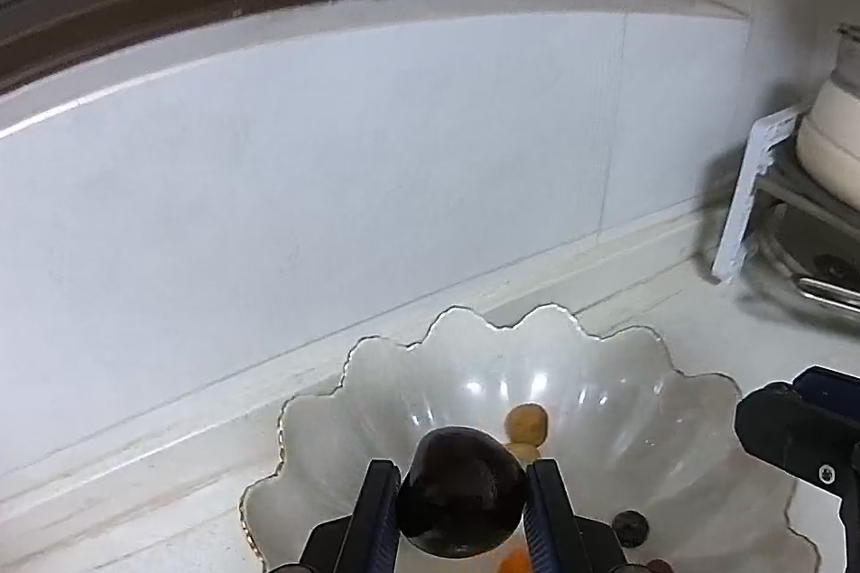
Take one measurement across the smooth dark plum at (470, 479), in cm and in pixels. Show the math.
True size ≈ 2.9 cm
Edge pixels: (440, 557), (488, 433)
Size in pixels = √((488 - 440)² + (557 - 433)²) = 133 px
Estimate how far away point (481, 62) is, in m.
0.293
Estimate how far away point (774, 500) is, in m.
0.253
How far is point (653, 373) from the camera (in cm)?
33.2
